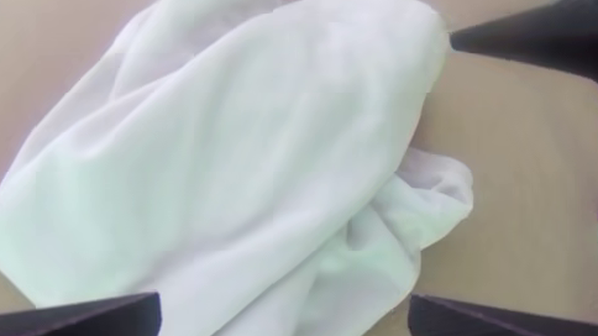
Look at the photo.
the depth at the shirt located at (214,164)?
Approximately 214 mm

the depth at the spot at (120,31)?
Approximately 258 mm

the depth at the spot at (494,269)?
Approximately 357 mm

the depth at the spot at (531,179)?
Approximately 420 mm

the depth at the spot at (80,195)?
Approximately 182 mm

the depth at the spot at (288,67)?
Approximately 242 mm

